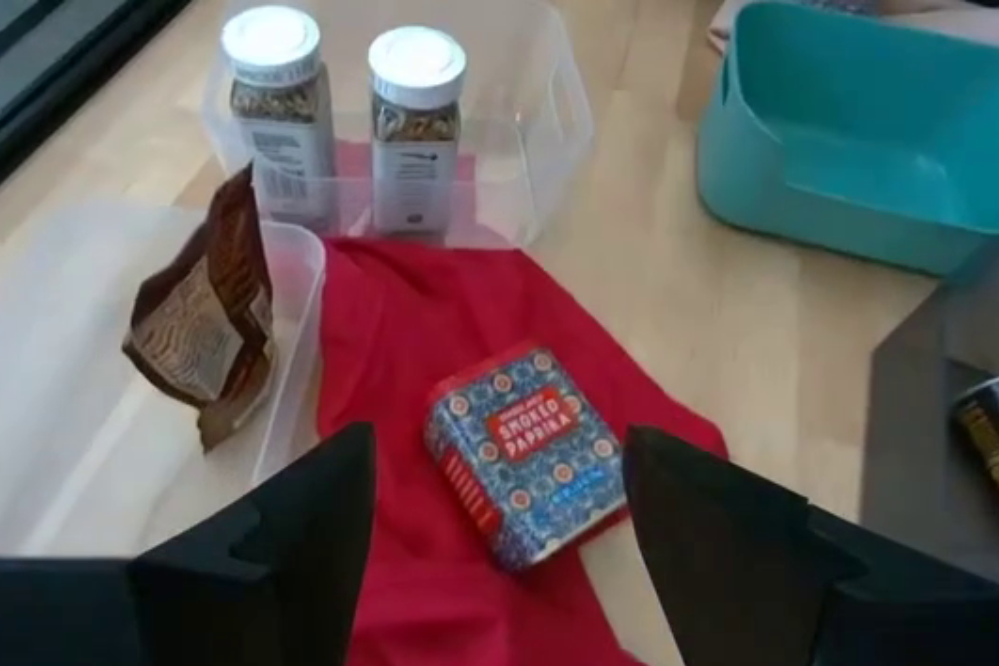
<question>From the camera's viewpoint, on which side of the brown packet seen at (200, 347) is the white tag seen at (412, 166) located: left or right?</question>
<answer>Right.</answer>
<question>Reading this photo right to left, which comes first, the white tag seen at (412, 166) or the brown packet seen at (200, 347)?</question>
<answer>The white tag.</answer>
